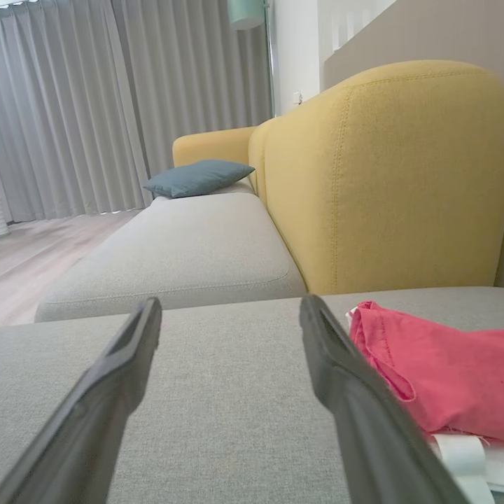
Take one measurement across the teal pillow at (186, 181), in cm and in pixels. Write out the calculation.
True size ≈ 52.9 cm
Edges: (150, 191), (247, 165)
Size in the image = √((247 − 150)² + (191 − 165)²) = 100 px
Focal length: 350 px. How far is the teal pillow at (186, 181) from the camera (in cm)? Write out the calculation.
Depth = focal length × true size ÷ size in the image = 350 × 52.9 ÷ 100 = 185.2 cm
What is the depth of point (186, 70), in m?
3.377
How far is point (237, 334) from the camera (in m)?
0.392
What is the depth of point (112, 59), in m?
3.337
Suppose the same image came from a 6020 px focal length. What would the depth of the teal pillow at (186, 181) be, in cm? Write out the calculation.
Depth = focal length × true size ÷ size in the image = 6020 × 52.9 ÷ 100 = 3184.6 cm
